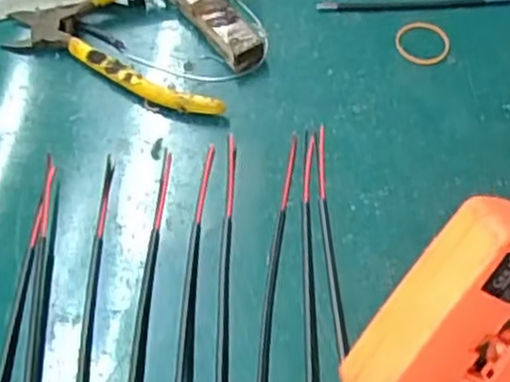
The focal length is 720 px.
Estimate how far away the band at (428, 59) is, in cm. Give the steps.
Edges: (394, 44), (450, 44)
Actual span ≈ 3.6 cm
Apparent span = 450 - 394 = 56 px
Depth = focal length × actual span / apparent span = 720 × 3.6 / 56 = 46.3 cm
